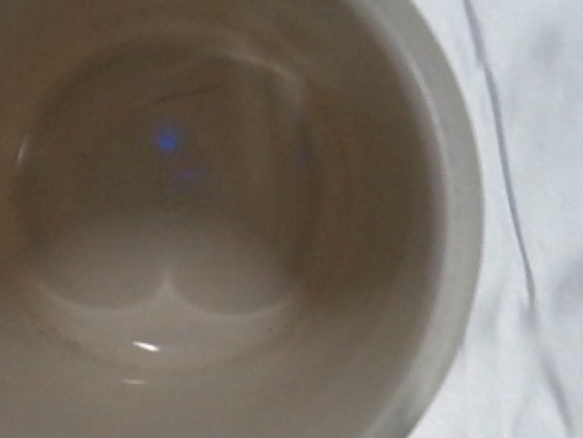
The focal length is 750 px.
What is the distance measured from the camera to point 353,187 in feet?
0.599

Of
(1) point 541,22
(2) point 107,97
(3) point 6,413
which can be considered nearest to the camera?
(3) point 6,413

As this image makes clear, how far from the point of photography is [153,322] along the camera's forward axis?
0.178m

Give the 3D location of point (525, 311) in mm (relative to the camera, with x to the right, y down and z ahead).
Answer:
(90, 36, 293)

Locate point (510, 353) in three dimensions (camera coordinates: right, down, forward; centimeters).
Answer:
(8.5, 5.2, 29.4)

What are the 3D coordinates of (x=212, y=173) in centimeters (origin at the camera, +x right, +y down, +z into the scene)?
(-1.9, -1.1, 18.1)

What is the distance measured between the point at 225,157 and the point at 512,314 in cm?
16.0

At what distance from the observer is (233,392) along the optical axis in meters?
0.156

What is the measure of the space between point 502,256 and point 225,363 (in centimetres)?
15.5

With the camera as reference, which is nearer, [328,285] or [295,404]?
[295,404]

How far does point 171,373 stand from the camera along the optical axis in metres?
0.168

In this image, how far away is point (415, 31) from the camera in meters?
0.207

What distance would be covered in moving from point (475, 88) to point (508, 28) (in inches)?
1.01

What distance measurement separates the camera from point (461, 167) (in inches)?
8.23

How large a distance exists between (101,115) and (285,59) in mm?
45

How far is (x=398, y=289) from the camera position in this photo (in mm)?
187

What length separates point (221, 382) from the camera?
161 mm

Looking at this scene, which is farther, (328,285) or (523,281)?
(523,281)

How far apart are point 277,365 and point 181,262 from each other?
3.5 cm

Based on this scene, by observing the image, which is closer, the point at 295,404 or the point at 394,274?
the point at 295,404

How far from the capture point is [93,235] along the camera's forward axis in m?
0.178

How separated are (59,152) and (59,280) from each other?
30mm

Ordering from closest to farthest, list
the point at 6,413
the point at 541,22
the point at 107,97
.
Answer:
the point at 6,413, the point at 107,97, the point at 541,22
